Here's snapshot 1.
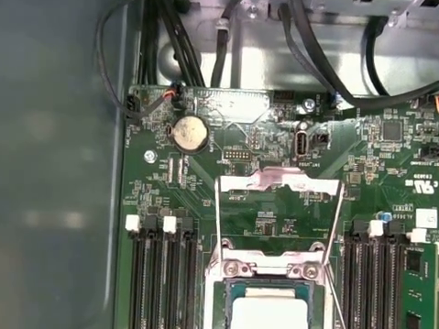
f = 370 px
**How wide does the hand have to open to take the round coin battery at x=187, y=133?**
2.2 centimeters.

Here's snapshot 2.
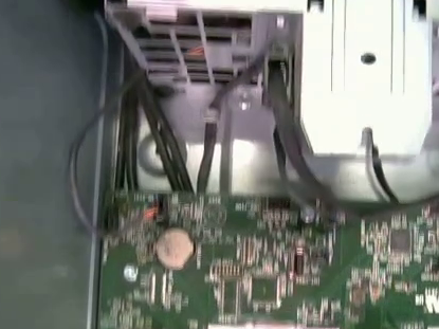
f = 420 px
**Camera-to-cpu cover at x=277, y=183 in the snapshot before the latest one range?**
21.7 centimeters.

